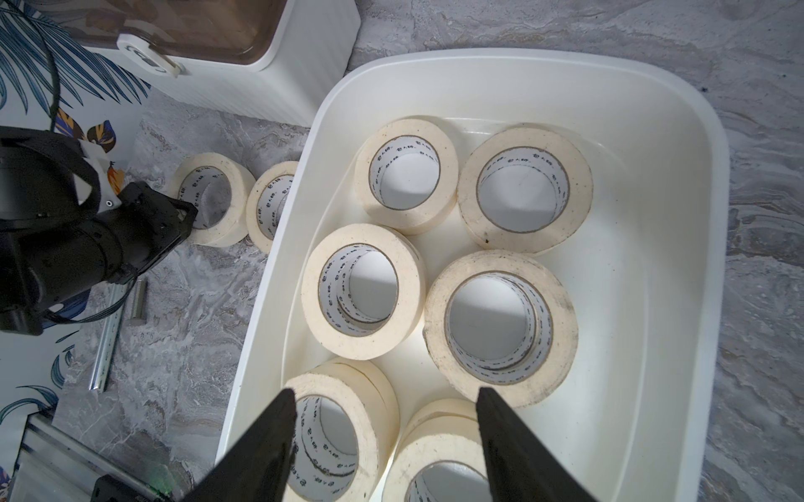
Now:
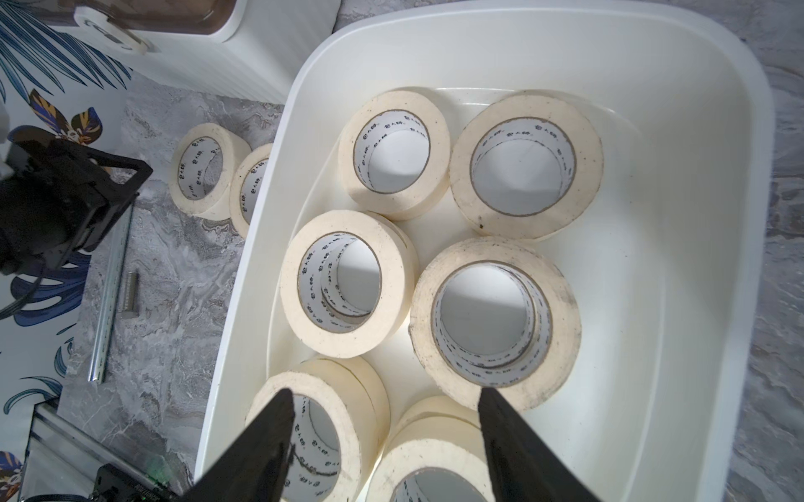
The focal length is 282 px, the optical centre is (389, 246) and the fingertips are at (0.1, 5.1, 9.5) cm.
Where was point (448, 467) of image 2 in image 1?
[461, 459]
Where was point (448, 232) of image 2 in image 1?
[454, 246]
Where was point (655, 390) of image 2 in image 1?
[642, 388]
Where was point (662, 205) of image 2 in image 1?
[643, 225]
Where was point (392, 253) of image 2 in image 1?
[408, 263]
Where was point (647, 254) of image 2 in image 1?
[632, 267]
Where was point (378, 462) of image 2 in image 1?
[392, 459]
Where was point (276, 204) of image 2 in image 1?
[299, 217]
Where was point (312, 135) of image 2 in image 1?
[332, 156]
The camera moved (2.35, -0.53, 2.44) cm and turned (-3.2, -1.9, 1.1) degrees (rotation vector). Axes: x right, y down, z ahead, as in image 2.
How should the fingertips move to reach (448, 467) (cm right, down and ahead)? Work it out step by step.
Same point in image 1: (461, 459)
Lens distortion: small
Corrected for the turn = (461, 459) rotated by (3.2, 1.9, -1.1) degrees = (472, 436)
Parallax in y = 436 - 467 = -31 px
Pixels from centre = 436 - 246 = 190 px
Depth = (focal length * move down - pixels from centre * move ahead) / parallax = (282 * (-0.53) - 190 * 2.44) / (-31) = (-149.46 - 463.6) / (-31) = -613.06 / (-31) = 19.8 cm
Right of the camera: about 4.2 cm
Down from the camera: about 14.5 cm
Offset = (right, down, depth) - fingertips = (4.2, 14.5, 19.8) - (0.1, 5.1, 9.5) = (4.1, 9.4, 10.3) cm
Between the fingers? no
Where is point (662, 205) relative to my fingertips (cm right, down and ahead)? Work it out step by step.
Same point in image 1: (643, 225)
Lens distortion: small
Corrected for the turn = (643, 225) rotated by (3.2, 1.9, -1.1) degrees = (662, 203)
Parallax in y = 203 - 205 = -2 px, too small to triangulate
Depth by eye: about 21.7 cm
Right of the camera: about 21.1 cm
Down from the camera: about -2.9 cm
Offset = (right, down, depth) - fingertips = (21.1, -2.9, 21.7) - (0.1, 5.1, 9.5) = (21.0, -8.0, 12.2) cm
Between the fingers? no
